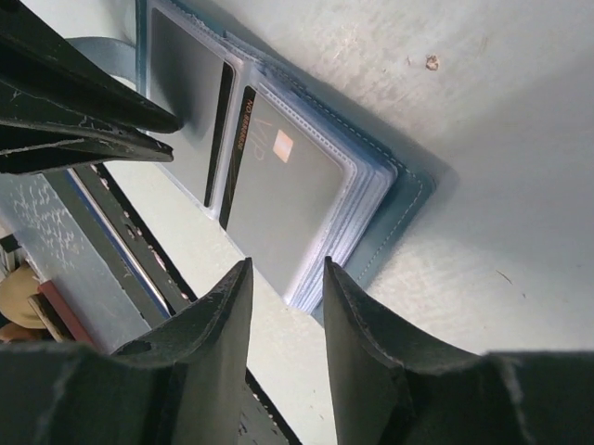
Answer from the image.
What's the approach distance from the fingertips to the VIP card seen at x=289, y=185, in centimetres? Answer in JSON. -> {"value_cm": 3.2}
how far away is the plain card seen at x=183, y=93 from the camera in this shot
(Unit: centimetres) Answer in JSON. -> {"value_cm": 19.1}
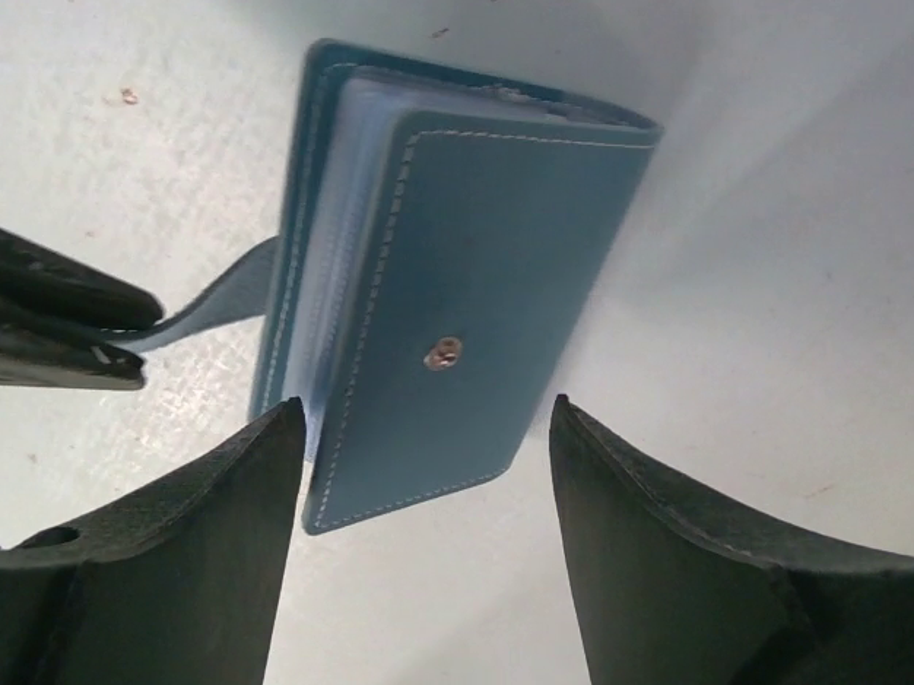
how far away is the small snap seen at x=443, y=355 from the camera in this shot
(Unit: centimetres) Answer in JSON. -> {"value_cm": 13.8}
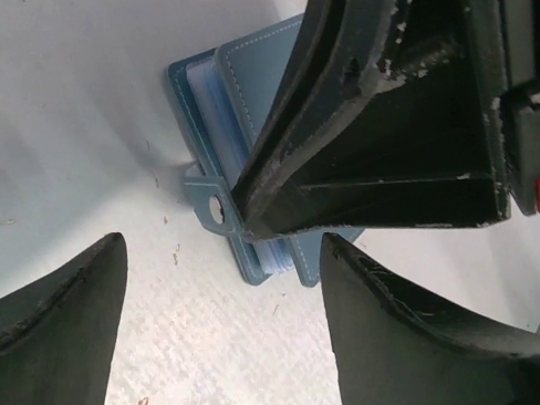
how far away is the wallet seen at x=243, y=96 from the camera in this shot
(Unit: centimetres) Answer in JSON. -> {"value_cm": 17.8}
